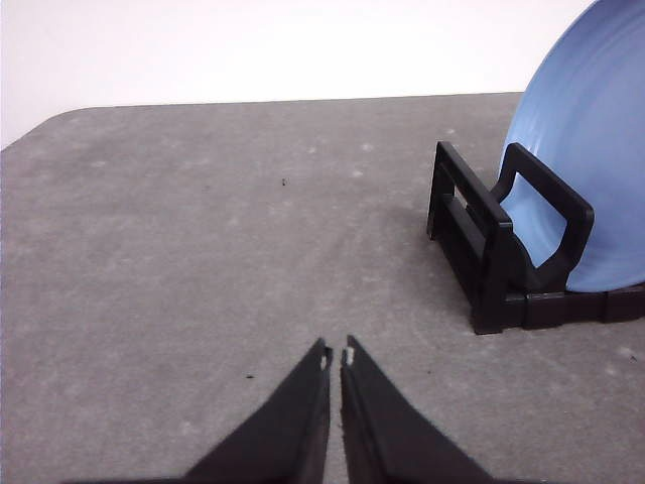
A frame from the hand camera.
Operator: Find how much deeper the spot at (93, 94) is than the spot at (307, 256) in this image.
Robot: 33.1 centimeters
Operator: Not the pixel distance, the real one: how far is the grey table at pixel (202, 233) from the spot at (309, 137)?
Robot: 23.1 centimeters
Operator: How far back from the lens is the grey table at pixel (202, 233)?
Robot: 38.9 centimeters
